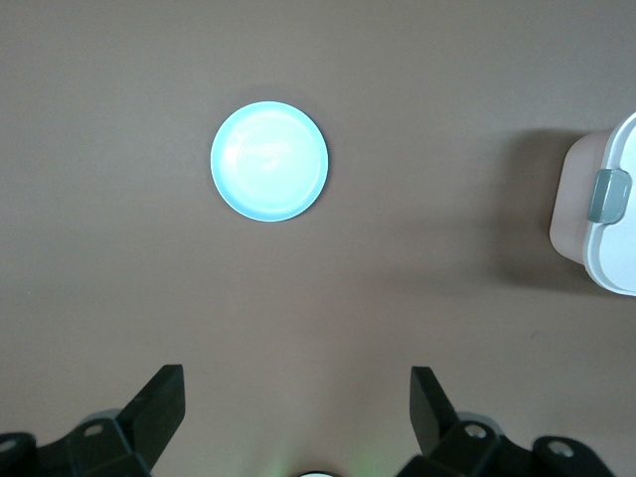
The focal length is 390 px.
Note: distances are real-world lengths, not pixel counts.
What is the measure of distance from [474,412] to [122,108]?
794 mm

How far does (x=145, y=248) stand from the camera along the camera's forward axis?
25.74 inches

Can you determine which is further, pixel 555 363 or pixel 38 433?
pixel 38 433

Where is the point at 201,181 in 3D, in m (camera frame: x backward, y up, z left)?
(-0.631, 0.101, 0.197)

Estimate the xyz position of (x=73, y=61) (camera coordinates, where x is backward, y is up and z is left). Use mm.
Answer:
(-605, 288, 393)

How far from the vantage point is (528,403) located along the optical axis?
680 millimetres

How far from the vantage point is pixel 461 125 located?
0.604 meters

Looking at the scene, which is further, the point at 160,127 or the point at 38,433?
the point at 38,433

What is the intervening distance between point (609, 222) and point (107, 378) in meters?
0.824

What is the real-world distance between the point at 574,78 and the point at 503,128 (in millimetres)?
128

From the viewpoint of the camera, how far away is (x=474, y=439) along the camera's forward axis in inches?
4.01

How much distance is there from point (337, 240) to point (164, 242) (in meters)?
0.293

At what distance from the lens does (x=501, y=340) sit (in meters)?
0.662

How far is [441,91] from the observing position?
59.6cm

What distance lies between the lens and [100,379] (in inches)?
27.52

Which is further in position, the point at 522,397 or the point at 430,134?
the point at 522,397

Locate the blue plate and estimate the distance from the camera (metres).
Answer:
[269,160], 0.615 metres

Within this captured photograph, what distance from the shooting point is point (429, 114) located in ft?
1.977
